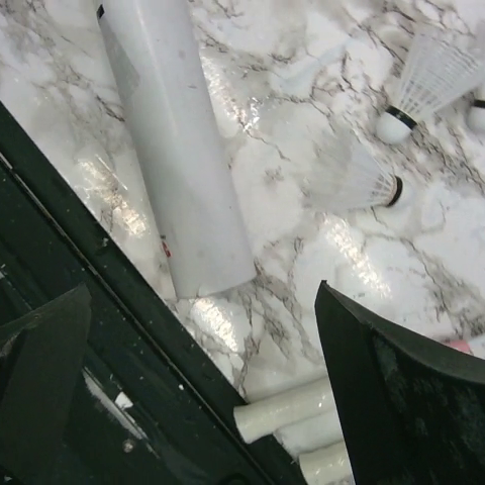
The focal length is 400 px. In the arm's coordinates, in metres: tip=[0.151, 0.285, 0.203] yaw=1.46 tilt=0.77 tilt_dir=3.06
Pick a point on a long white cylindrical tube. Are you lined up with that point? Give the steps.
Long white cylindrical tube: at (326, 465)
Where the gripper would land, going straight down: (214, 254)
Error right in the image ~ 0.095 m
Error up in the image ~ -0.194 m
Image right, in the arm's axes = (cos(yaw), sin(yaw)) = (cos(1.46), sin(1.46)) = (0.111, 0.994)
Image up, in the arm's axes = (-sin(yaw), cos(yaw)) = (-0.994, 0.111)
Move = error right * image right + error up * image up = 0.095 * (0.111, 0.994) + (-0.194) * (-0.994, 0.111) = (0.203, 0.073) m
New position = tip + move = (0.151, 0.285) + (0.203, 0.073) = (0.354, 0.358) m
Distance to move = sqrt(0.203**2 + 0.073**2) = 0.216 m
Lined up (within 0.02 m)? 0.216 >= 0.02, so no
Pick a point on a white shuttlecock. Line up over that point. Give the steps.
White shuttlecock: at (443, 71)
Where the gripper would land, going straight down: (214, 254)
Error right in the image ~ 0.166 m
Error up in the image ~ 0.128 m
Image right, in the arm's axes = (cos(yaw), sin(yaw)) = (cos(1.46), sin(1.46)) = (0.111, 0.994)
Image up, in the arm's axes = (-sin(yaw), cos(yaw)) = (-0.994, 0.111)
Move = error right * image right + error up * image up = 0.166 * (0.111, 0.994) + 0.128 * (-0.994, 0.111) = (-0.109, 0.179) m
New position = tip + move = (0.151, 0.285) + (-0.109, 0.179) = (0.042, 0.464) m
Distance to move = sqrt((-0.109)**2 + 0.179**2) = 0.210 m
Already lined up (within 0.02 m)? 0.210 >= 0.02, so no
